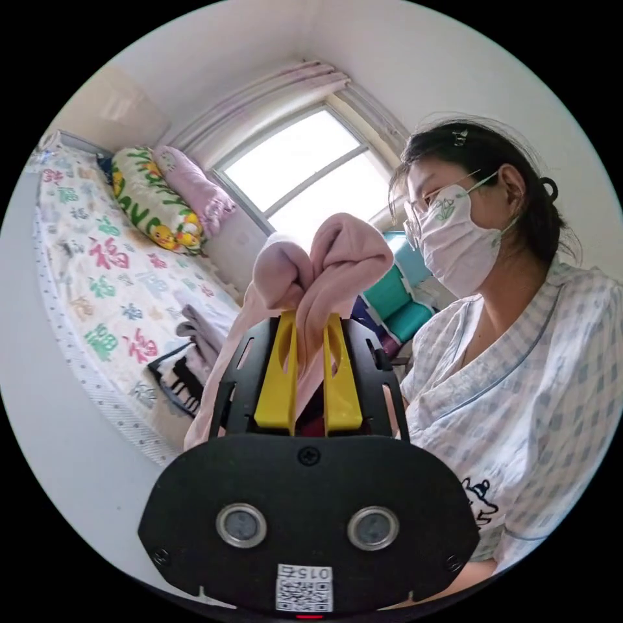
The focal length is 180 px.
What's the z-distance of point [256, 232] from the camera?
1585 mm
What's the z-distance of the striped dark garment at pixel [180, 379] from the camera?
448 mm
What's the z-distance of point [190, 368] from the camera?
471 mm
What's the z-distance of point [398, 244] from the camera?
1186 mm
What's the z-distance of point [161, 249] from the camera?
931 mm
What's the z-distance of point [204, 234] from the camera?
1369 mm
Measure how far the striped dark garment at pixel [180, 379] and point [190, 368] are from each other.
47 mm
